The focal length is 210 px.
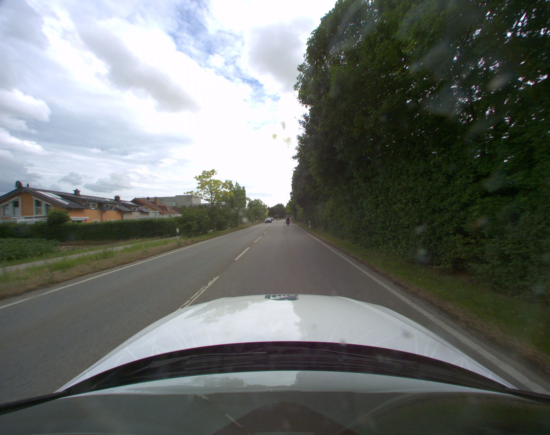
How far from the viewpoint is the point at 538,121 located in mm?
3037

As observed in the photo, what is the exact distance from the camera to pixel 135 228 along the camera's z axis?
68.6ft

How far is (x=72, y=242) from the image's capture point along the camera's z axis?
20.6m

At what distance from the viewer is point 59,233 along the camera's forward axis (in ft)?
67.7

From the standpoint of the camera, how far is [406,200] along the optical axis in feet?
19.8

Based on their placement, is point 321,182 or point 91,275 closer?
point 91,275

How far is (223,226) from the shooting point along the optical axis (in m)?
26.4

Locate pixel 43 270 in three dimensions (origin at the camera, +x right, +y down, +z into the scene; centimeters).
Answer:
(-734, 166, 642)

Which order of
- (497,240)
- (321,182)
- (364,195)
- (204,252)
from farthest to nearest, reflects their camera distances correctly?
(321,182) > (204,252) > (364,195) > (497,240)

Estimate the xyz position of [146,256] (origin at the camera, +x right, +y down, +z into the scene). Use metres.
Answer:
(-5.66, 1.71, 8.82)

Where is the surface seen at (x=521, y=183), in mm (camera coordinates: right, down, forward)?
(3728, -496, 3164)

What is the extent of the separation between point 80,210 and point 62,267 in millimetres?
29446

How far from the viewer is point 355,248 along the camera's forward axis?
925cm

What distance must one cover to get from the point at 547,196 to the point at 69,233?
3063cm

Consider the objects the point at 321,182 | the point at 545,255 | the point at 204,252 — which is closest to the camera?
the point at 545,255

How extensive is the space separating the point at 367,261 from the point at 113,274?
7.77m

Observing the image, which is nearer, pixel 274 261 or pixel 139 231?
pixel 274 261

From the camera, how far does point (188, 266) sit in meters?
6.84

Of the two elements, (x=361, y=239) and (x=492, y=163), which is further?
(x=361, y=239)

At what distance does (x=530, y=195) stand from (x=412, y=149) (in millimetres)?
2664

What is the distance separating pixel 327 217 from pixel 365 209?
274 inches

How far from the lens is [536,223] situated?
307 centimetres

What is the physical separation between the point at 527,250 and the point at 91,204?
1655 inches
